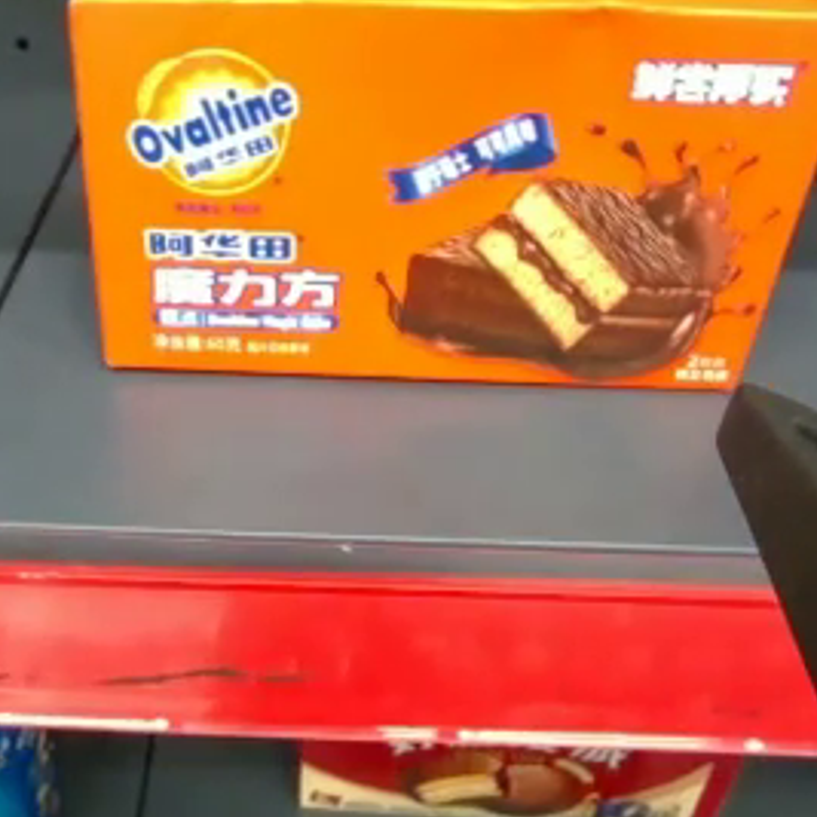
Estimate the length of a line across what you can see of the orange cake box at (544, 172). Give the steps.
Actual size ≈ 18.0 cm
Opposite edges: (83, 160), (807, 179)
Size in pixels = sqrt((807 - 83)^2 + (179 - 160)^2) = 724 px
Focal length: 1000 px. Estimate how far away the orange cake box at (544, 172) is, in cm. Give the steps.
Depth = focal length * actual size / size in pixels = 1000 * 18.0 / 724 = 24.9 cm
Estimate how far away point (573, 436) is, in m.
0.27
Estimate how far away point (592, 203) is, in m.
0.25
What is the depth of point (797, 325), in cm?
31.2
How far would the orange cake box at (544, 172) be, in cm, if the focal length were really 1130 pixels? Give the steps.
Depth = focal length * actual size / size in pixels = 1130 * 18.0 / 724 = 28.1 cm
